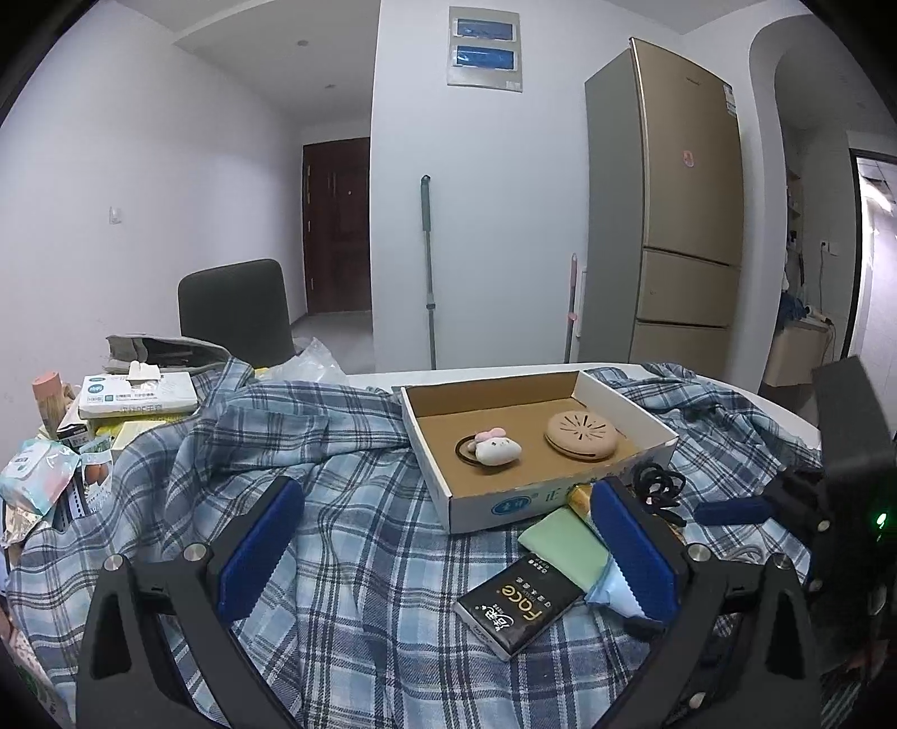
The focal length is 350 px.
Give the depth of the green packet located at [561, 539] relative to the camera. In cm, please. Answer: 21.8 cm
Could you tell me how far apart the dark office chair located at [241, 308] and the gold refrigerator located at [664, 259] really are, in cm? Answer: 135.4 cm
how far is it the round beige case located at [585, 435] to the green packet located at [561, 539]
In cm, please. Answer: 14.7 cm
